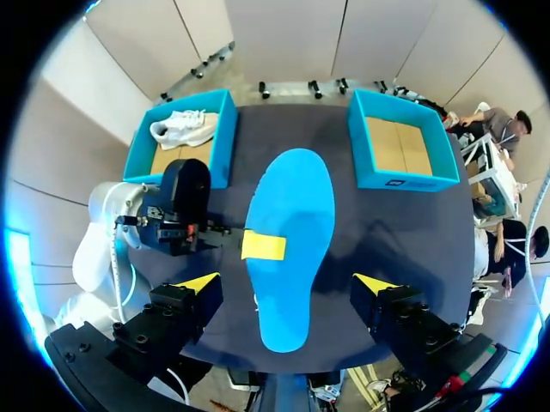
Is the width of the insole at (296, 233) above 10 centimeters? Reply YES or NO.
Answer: NO
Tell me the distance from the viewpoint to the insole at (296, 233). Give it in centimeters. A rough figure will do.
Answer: 17 centimeters
